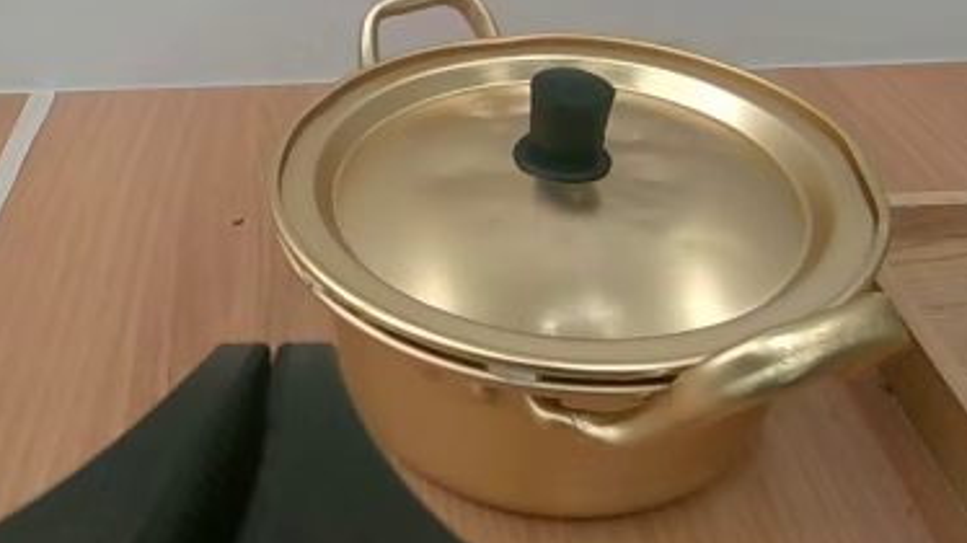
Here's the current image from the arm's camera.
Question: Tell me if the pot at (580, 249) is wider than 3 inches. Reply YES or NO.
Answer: YES

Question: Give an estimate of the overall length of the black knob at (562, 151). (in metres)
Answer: 0.031

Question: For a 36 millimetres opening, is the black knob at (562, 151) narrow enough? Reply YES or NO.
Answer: YES

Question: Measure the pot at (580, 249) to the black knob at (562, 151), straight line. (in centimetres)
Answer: 3.2

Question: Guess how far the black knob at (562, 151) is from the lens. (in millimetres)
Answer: 277

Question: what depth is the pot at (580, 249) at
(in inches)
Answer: 10.1

